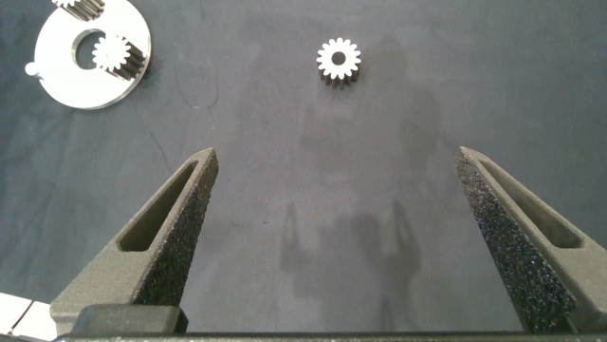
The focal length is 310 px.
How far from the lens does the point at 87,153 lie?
1.122 feet

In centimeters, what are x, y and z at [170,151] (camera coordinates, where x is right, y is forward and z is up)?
(-14.8, 33.0, 2.1)

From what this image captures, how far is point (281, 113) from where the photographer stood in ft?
1.051

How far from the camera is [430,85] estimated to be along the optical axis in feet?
1.002

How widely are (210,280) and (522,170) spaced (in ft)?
1.044

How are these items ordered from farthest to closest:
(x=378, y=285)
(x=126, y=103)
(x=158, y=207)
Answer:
1. (x=126, y=103)
2. (x=378, y=285)
3. (x=158, y=207)

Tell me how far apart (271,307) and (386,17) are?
12.40 inches

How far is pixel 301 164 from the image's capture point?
0.311 meters

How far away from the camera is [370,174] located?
0.989 ft

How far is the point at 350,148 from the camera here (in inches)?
12.09

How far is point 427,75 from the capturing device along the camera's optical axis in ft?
1.008

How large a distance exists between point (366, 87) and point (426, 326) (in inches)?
9.16

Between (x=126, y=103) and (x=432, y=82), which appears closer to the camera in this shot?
(x=432, y=82)

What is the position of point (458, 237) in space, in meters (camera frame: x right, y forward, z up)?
(0.140, 0.284, -0.062)

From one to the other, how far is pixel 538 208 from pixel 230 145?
0.278 m

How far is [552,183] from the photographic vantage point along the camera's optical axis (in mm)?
281

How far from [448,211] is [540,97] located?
14.1 cm

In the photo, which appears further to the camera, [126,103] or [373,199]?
[126,103]

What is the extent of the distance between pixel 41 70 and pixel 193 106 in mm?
178

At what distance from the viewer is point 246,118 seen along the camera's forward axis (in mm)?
324

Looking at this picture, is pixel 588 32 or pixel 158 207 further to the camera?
pixel 588 32

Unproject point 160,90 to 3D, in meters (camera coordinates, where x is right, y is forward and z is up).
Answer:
(-0.163, 0.340, 0.090)

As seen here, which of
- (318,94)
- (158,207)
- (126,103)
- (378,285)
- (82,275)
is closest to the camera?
(82,275)
